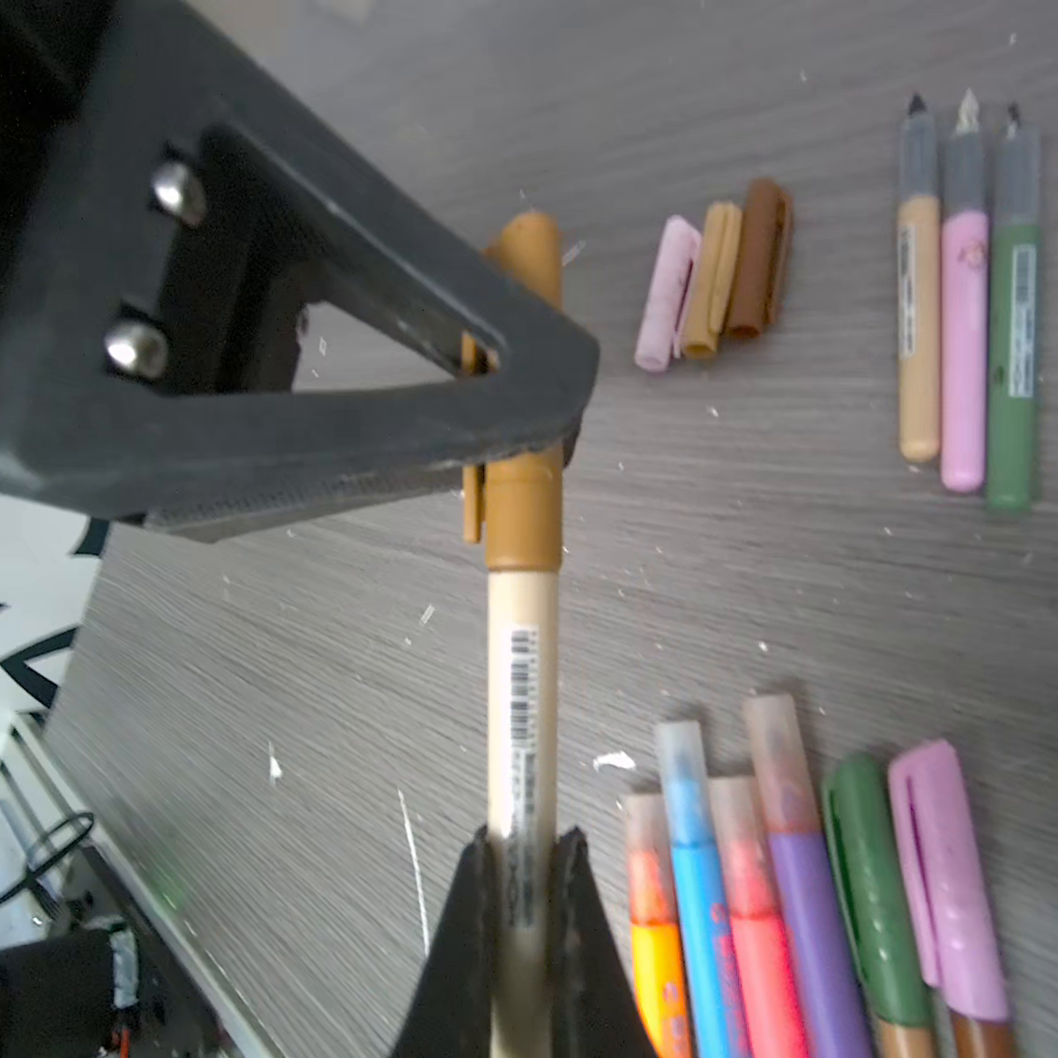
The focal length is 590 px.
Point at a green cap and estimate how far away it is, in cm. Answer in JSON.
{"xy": [854, 791], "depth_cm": 16.4}
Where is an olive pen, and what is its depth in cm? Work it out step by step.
Location: (1013, 372)
Opposite edges: (1011, 511), (1021, 123)
Size in the image = sqrt((1021 - 1011)^2 + (511 - 123)^2) = 388 px
True size: about 11.6 cm
Distance = focal length * true size / size in the image = 590 * 11.6 / 388 = 17.6 cm
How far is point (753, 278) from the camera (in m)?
0.215
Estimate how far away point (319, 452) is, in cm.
8.0
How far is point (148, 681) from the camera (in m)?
0.427
